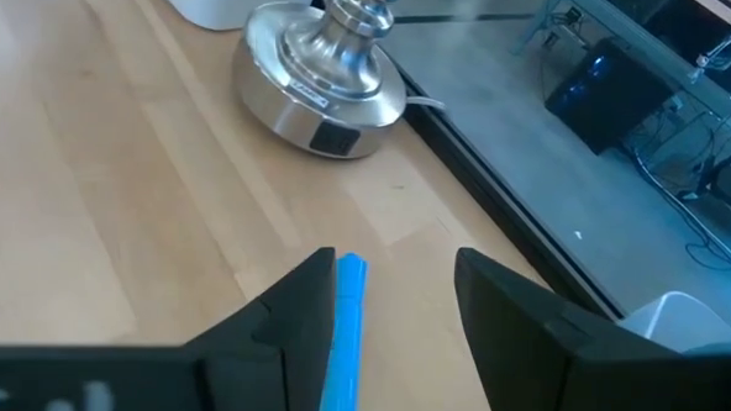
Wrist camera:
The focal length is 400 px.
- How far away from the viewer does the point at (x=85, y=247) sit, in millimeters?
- About 182 millimeters.
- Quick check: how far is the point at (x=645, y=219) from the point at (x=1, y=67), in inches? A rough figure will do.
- It's about 99 inches.
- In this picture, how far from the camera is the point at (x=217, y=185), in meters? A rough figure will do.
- Maybe 0.23 meters.
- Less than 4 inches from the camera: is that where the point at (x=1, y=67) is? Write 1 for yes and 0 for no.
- 0
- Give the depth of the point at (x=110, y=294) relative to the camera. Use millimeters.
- I'd say 175 millimeters.
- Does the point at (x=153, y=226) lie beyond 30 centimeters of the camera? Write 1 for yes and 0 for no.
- 0
